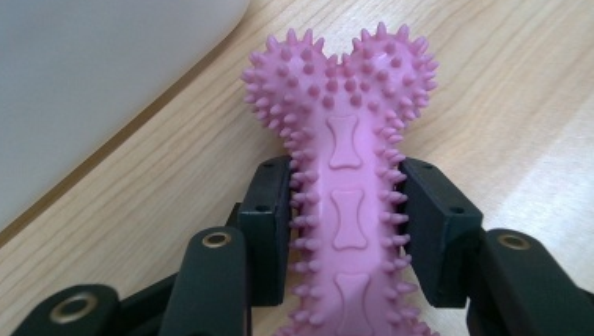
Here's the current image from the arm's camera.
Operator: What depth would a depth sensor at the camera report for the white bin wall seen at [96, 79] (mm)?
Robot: 97
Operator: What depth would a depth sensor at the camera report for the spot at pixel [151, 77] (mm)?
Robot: 111
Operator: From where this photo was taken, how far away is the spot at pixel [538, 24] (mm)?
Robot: 132
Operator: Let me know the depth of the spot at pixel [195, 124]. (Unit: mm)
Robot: 133
